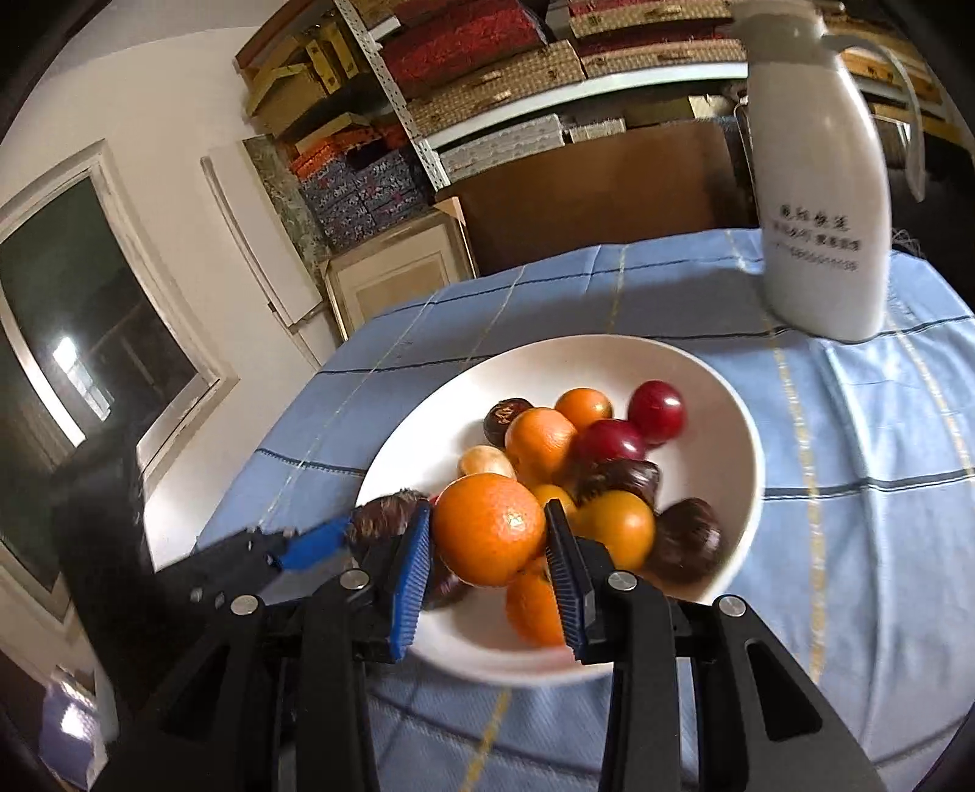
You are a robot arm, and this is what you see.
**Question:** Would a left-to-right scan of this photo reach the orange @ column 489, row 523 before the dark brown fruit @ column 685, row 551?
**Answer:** Yes

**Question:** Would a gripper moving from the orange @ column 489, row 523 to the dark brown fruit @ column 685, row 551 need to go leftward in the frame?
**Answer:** No

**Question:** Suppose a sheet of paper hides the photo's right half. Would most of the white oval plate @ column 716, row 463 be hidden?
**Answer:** Yes

